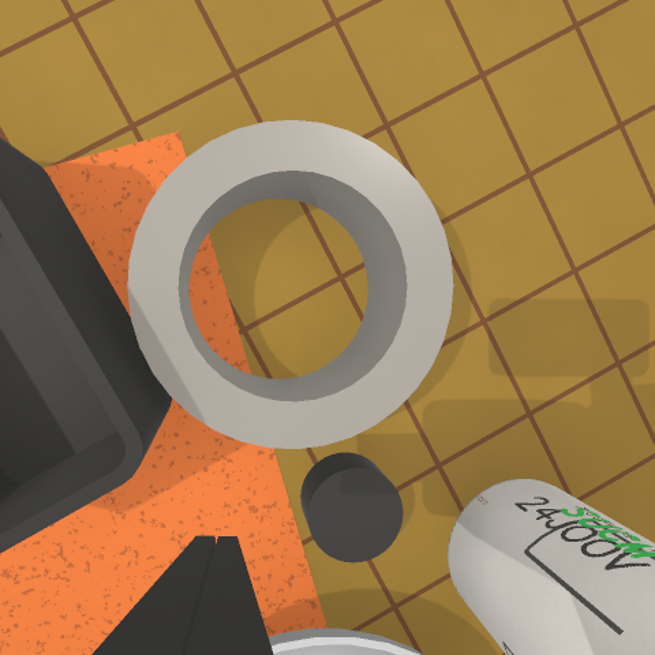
[INFO] the cylinder at x=351, y=508 sideways correction (inches; count right as positive): +1.7
[INFO] required lateral move for the roll of tape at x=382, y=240: right
[INFO] left or right from the fingertips to the can at x=572, y=577: right
[INFO] Camera frame vertical offset sign from the gripper's centerline for the roll of tape: up
[INFO] Hand cam up/down from the tool axis for the can at x=572, y=577: down
[INFO] the cylinder at x=351, y=508 offset from fingertips along pointing direction (inches): 4.0
[INFO] the spot at pixel x=461, y=119 lateral displacement relative to the gripper (inches; positive means right): +3.7
[INFO] the spot at pixel x=461, y=119 vertical offset from gripper line, tool frame (inches; count down as positive): -5.3
